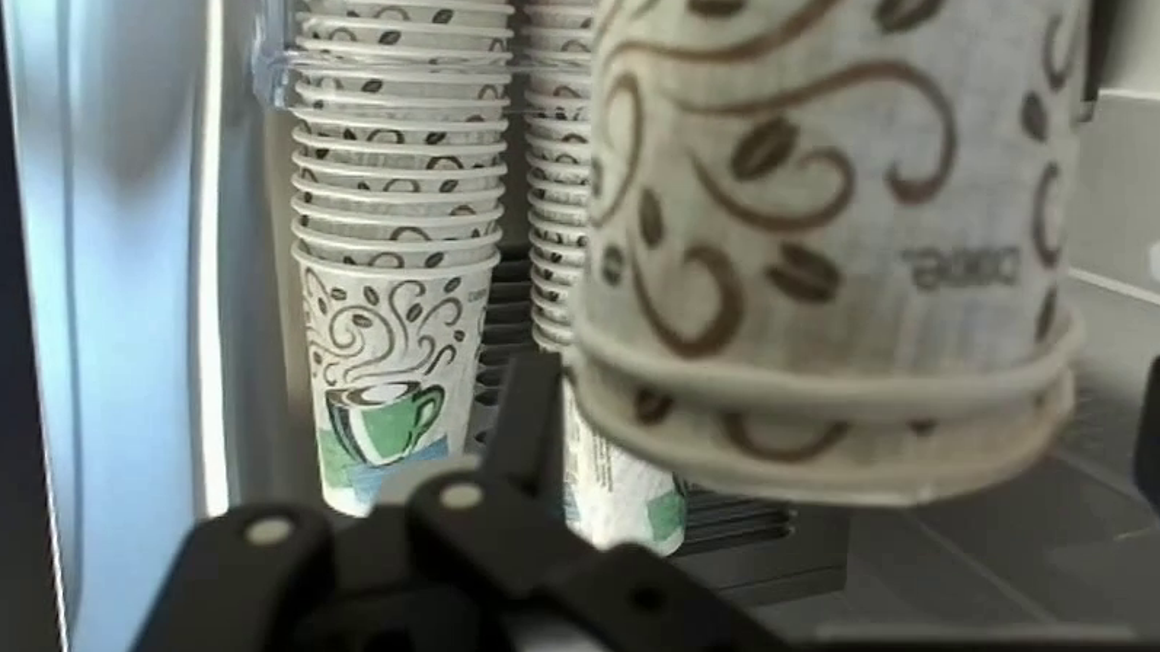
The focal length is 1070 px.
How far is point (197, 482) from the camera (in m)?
0.530
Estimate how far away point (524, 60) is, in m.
0.457
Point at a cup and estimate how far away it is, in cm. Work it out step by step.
Pixel: (395, 317)
Endpoints: (310, 379), (473, 389)
Span in pixels = √((473 − 310)² + (389 − 379)²) = 163 px
Physical span ≈ 6.8 cm
Depth = focal length × physical span ÷ span in pixels = 1070 × 6.8 ÷ 163 = 44.6 cm
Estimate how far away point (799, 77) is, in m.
0.104
